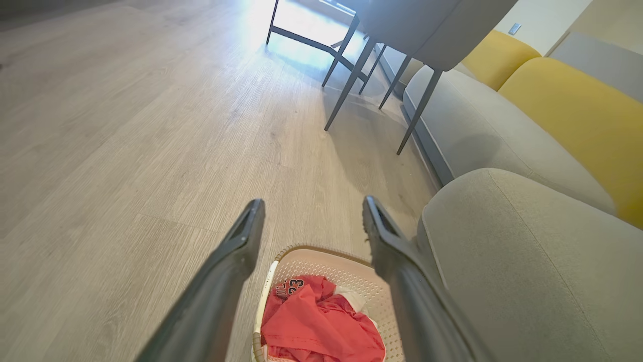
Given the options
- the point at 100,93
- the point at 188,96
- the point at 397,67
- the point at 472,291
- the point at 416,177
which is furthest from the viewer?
the point at 397,67

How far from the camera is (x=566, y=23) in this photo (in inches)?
66.22

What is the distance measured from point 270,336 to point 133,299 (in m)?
0.260

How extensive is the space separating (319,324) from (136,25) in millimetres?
1529

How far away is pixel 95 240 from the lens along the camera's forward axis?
48.7 centimetres

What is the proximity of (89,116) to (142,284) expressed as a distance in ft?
1.853

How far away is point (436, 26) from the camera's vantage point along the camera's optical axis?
2.695 ft

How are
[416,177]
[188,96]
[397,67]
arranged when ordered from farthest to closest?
1. [397,67]
2. [416,177]
3. [188,96]

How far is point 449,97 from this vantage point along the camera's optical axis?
123.4 centimetres

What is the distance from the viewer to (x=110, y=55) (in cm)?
93.8

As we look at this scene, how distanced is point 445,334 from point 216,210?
66.0 centimetres

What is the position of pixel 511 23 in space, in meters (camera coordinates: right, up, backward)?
(1.775, 1.361, -2.190)

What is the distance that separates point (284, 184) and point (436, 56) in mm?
742

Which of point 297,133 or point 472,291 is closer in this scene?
point 472,291

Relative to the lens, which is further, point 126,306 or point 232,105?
point 232,105

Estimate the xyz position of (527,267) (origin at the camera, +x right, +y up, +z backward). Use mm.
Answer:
(390, -182, -445)

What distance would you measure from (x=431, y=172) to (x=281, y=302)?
975mm

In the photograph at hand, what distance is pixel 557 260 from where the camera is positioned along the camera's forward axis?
436 mm

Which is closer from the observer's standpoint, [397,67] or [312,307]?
[312,307]

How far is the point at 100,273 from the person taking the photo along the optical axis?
44.7 centimetres

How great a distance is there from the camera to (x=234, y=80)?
113.4 centimetres

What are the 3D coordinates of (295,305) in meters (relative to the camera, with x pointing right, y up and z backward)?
(-0.047, -0.257, -0.462)

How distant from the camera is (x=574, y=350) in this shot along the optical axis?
0.344 meters
